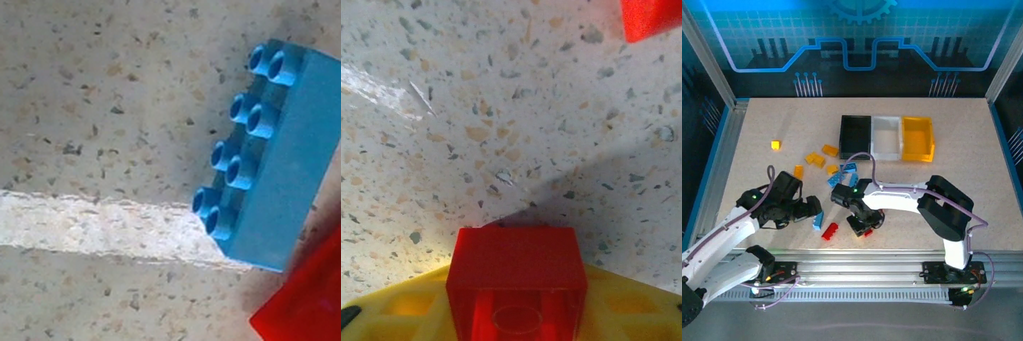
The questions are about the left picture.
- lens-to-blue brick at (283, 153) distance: 15.8cm.
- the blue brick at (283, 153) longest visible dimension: 6.3cm.
